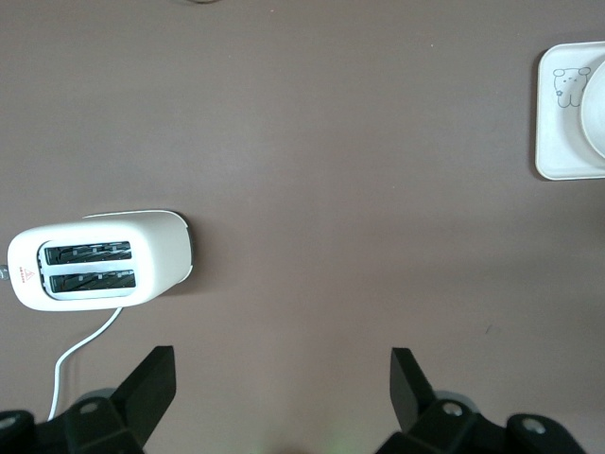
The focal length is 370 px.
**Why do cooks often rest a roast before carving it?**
So it keeps more of its juices

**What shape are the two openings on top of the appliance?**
Long, narrow rectangles

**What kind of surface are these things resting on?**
They are on a plain, smooth, brownish-grey surface.

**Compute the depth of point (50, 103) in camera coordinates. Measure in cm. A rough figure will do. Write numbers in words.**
sixty-five centimetres

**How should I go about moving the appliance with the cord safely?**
Unplug it and let it cool first

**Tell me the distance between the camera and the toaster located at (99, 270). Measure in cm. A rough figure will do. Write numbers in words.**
fifty-three centimetres

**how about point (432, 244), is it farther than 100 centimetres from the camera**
no

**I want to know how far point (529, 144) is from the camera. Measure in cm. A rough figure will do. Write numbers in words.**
sixty-three centimetres

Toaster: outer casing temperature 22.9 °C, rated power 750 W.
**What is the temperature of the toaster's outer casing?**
The toaster's outer casing is at 22.9 °C.

